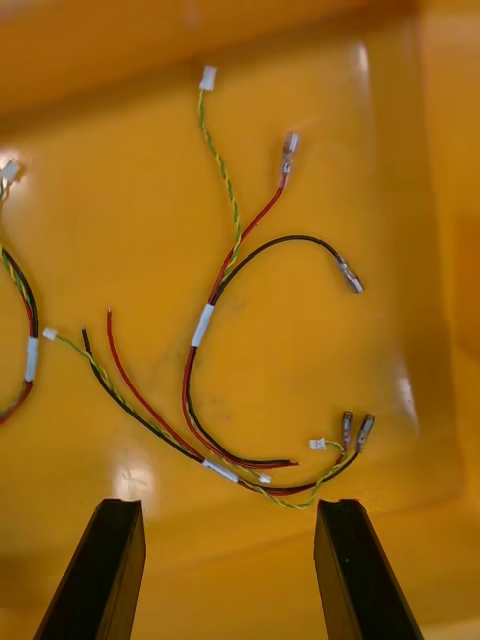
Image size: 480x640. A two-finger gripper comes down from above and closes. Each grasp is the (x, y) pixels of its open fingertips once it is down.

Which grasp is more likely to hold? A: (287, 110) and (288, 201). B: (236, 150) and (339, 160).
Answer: B

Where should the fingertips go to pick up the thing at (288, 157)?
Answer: [[256, 154], [317, 164]]

